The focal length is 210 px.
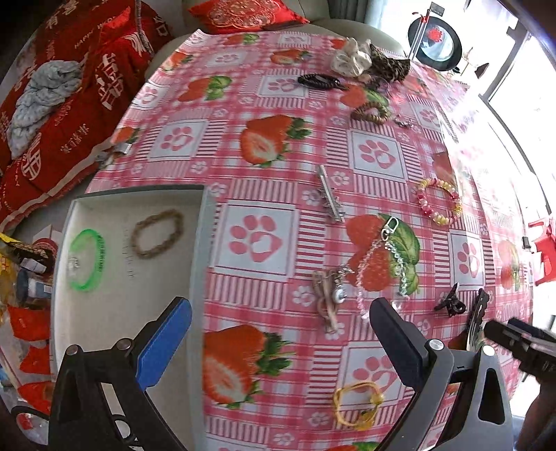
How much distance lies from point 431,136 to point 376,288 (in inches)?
10.14

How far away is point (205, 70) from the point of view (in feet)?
0.972

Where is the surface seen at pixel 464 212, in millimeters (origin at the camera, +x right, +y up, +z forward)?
(243, 33, 206)

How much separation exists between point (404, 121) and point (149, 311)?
0.408m

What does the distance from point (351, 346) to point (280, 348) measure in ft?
0.209

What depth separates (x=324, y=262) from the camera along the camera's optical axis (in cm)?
18.9

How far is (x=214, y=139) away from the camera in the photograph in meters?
0.235

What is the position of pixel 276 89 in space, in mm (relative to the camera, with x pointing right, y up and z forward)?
(-6, 221, 266)

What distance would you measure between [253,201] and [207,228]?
5.3 cm

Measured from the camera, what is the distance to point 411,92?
0.928 ft

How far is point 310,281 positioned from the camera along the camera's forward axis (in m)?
0.184

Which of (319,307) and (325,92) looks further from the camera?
(325,92)

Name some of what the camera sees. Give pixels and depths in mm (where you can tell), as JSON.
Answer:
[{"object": "woven ring", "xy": [370, 112]}, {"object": "green bangle", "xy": [87, 260]}, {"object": "brown bead bracelet", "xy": [158, 232]}, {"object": "crystal chain", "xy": [385, 260]}, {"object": "silver hair pin", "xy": [329, 198], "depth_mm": 203}, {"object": "black hair band", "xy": [318, 82]}]

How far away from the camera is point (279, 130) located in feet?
0.776

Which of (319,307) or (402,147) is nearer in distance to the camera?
(319,307)

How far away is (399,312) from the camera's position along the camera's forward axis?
0.569 ft

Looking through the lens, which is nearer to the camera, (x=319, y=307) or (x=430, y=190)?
(x=319, y=307)

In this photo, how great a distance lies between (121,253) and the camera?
0.606 feet
